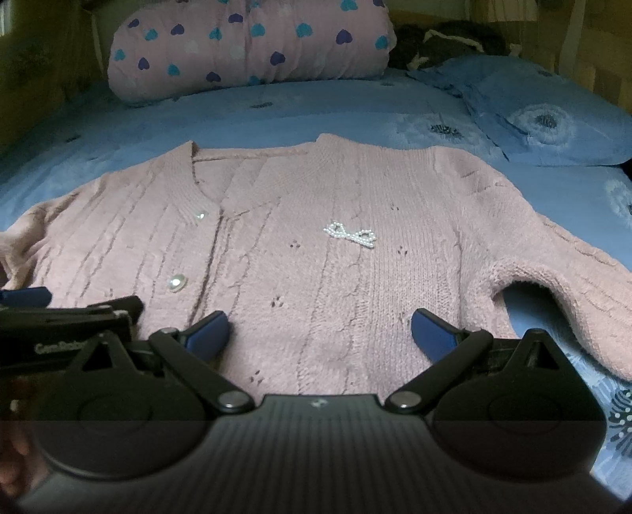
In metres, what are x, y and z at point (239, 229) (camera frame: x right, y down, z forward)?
(-0.060, -0.011, 0.210)

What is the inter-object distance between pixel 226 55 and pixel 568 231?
811 mm

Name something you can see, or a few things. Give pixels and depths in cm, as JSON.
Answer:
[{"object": "bead bow", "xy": [356, 237], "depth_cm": 19.6}, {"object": "blue pillow", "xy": [553, 115], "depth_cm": 31.7}]

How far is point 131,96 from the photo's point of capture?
0.70 meters

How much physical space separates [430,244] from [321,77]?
0.70 meters

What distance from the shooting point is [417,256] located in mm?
179

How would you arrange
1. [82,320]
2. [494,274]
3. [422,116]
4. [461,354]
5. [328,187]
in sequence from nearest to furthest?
1. [461,354]
2. [82,320]
3. [494,274]
4. [328,187]
5. [422,116]

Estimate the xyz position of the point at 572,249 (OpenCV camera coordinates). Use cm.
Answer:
(20.9, 0.4, 17.7)

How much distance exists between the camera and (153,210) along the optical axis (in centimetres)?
24.1

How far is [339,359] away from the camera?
12.7 cm

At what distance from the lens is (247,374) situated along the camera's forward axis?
0.12 m

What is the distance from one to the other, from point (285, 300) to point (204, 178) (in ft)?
0.62

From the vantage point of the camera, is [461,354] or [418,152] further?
[418,152]

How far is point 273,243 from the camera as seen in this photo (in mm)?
197

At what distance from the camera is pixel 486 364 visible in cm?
7.5

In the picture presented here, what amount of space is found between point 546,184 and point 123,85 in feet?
3.43

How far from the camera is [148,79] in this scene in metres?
0.65

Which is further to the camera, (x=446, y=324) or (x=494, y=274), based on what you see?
(x=494, y=274)
